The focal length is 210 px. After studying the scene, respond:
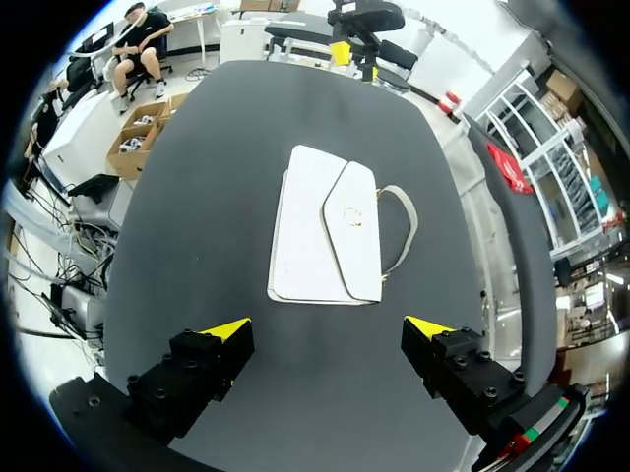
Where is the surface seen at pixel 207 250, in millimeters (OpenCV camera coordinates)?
(-155, 8, 238)

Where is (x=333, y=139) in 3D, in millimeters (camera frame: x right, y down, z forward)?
(13, -208, 375)

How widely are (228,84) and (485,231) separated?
8.189 ft

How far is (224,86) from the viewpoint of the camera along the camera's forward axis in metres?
0.35

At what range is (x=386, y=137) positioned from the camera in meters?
0.43

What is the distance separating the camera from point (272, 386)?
0.678 feet

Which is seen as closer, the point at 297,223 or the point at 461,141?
the point at 297,223

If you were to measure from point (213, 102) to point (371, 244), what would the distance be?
0.44m

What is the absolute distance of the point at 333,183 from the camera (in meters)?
0.26

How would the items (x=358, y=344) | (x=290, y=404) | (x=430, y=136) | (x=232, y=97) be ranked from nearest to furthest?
(x=290, y=404) → (x=358, y=344) → (x=232, y=97) → (x=430, y=136)

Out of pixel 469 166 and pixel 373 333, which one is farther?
pixel 469 166

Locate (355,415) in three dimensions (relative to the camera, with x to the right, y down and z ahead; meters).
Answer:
(0.041, 0.243, 0.220)

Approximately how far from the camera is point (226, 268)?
24.0 centimetres

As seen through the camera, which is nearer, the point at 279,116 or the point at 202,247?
the point at 202,247

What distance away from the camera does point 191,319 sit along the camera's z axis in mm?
204

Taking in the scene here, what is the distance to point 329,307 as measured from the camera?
0.868 feet

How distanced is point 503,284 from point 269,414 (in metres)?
2.51

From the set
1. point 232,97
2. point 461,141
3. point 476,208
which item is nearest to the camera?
point 232,97

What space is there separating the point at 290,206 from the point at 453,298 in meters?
0.34

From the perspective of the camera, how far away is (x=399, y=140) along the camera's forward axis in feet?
1.48

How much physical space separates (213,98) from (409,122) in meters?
0.54

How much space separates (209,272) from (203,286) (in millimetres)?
19

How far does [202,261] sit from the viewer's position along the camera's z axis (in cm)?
23.2
